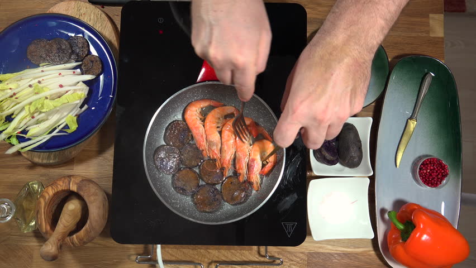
Can you tell how far the spot at pixel (395, 75) is from the camera? 80.0cm
depth from camera for the frying pan at (176, 114) 76.5cm
Work out how much farther the white square bowl at (339, 208) lies from the camera than the olive wood pestle at (63, 227) does. 10.2cm
Which of the spot at pixel (389, 81) and the spot at pixel (227, 20) is at the front, depth-wise? the spot at pixel (227, 20)
Is the spot at pixel (295, 223) more than 100cm from where the picture was taken? True or false? false
